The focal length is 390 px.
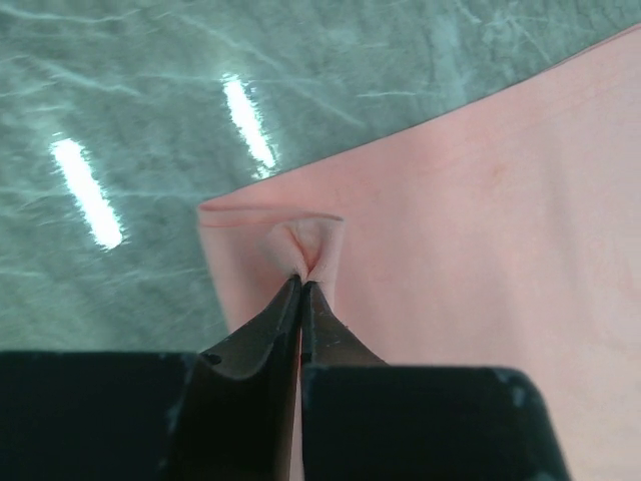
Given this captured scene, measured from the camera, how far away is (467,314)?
22.9 centimetres

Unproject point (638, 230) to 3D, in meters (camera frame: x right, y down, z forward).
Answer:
(0.207, -0.008, 0.251)

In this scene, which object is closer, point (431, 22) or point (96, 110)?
point (96, 110)

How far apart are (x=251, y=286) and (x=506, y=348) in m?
0.163

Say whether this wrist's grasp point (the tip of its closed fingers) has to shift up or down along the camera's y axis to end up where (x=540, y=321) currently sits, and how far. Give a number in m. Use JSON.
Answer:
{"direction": "down", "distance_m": 0.031}

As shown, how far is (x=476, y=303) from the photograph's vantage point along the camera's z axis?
0.753 feet

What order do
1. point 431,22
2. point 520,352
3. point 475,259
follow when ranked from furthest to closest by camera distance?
point 520,352, point 475,259, point 431,22

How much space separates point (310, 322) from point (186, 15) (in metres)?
0.144

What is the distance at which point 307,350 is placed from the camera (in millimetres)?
83

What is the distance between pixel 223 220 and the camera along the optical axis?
0.184 meters

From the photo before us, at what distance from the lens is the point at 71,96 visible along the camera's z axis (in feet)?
0.524

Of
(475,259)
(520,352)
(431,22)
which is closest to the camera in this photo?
(431,22)

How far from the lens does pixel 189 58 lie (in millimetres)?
168

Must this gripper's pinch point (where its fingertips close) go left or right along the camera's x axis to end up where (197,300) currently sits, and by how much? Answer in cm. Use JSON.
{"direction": "left", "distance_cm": 5.3}

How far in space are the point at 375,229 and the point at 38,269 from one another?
0.514ft

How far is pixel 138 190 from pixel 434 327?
171mm

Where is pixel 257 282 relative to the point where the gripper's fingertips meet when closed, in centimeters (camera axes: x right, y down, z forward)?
(-2.4, 0.2, 4.4)

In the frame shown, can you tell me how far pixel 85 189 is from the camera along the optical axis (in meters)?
0.168

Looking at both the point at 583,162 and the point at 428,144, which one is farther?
the point at 583,162

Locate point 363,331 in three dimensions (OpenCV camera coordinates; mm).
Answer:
(24, 48, 214)

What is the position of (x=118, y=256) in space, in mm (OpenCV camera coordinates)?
(-91, 6, 176)

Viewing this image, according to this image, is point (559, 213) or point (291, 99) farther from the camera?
point (559, 213)

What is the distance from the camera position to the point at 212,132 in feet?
0.578

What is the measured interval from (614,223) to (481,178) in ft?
0.344

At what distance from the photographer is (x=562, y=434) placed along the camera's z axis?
269mm

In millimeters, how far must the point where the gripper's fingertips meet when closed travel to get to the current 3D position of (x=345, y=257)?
58

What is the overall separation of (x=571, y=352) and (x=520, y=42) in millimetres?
195
